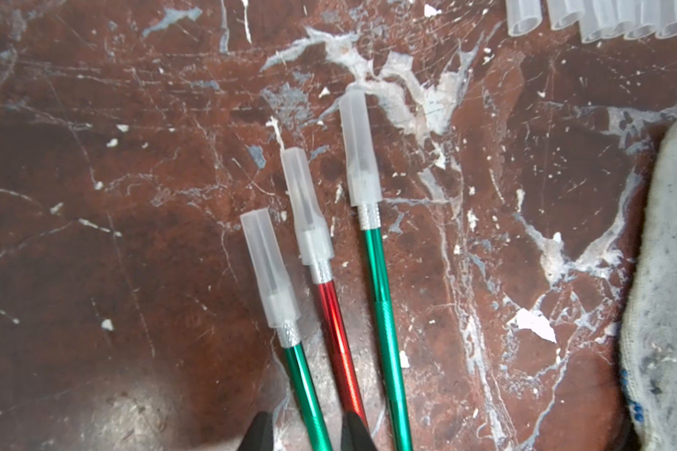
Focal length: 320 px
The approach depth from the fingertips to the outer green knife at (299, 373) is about 2.6 cm.
